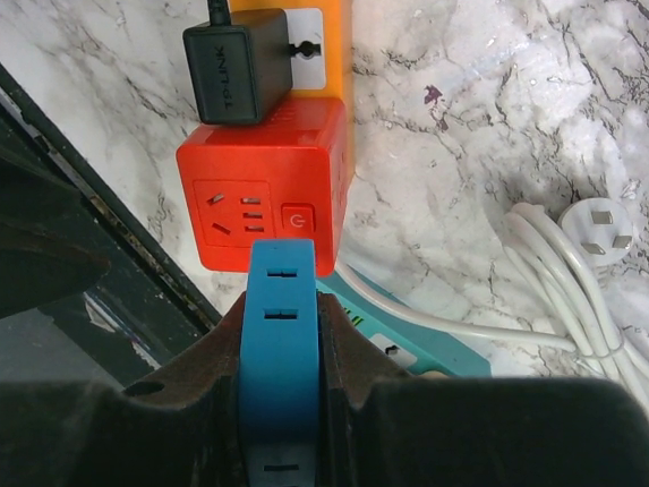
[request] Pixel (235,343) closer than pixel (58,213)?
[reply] yes
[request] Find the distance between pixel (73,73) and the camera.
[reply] 25.4 cm
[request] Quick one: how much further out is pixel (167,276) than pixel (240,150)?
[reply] 17.8 cm
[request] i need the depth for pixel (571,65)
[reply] 20.8 cm
